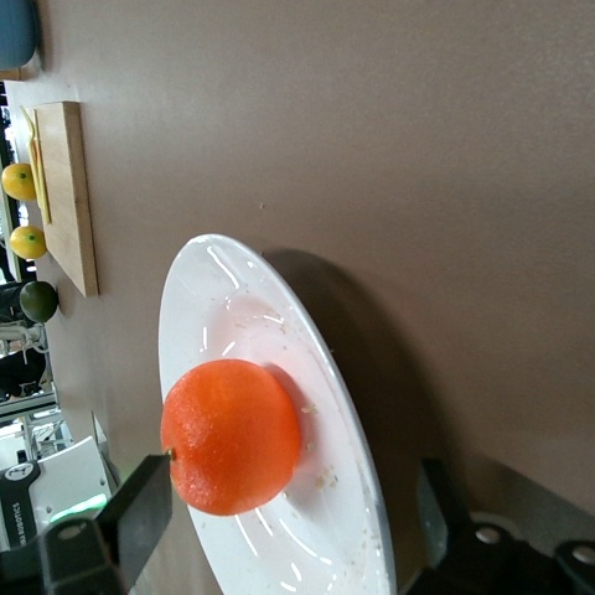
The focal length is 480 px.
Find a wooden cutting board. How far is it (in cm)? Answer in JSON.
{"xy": [68, 232], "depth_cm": 65.2}
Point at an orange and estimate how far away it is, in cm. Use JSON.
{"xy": [231, 433], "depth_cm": 21.0}
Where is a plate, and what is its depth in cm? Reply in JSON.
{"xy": [319, 539], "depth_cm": 23.9}
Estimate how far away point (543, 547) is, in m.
0.144
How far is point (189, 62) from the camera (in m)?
0.293
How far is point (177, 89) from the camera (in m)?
0.312
